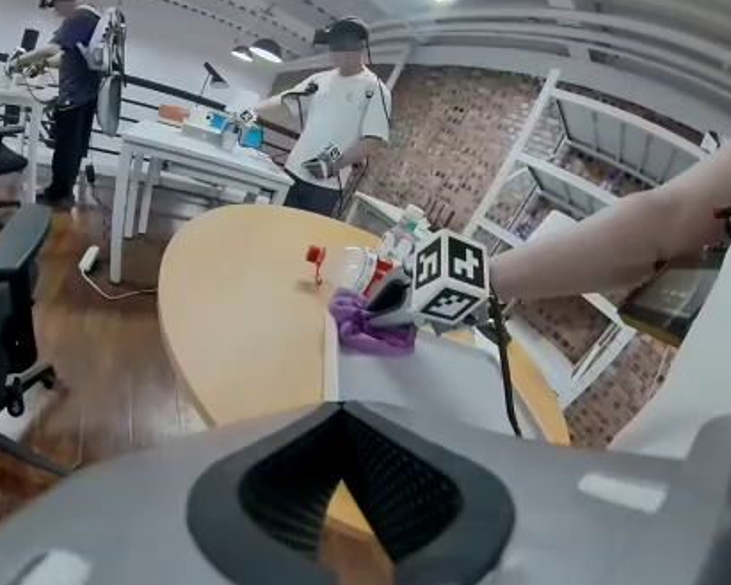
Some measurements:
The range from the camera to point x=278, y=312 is 15.0 inches.
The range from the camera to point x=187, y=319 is 10.9 inches.
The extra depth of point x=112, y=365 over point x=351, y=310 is 13.2 inches.
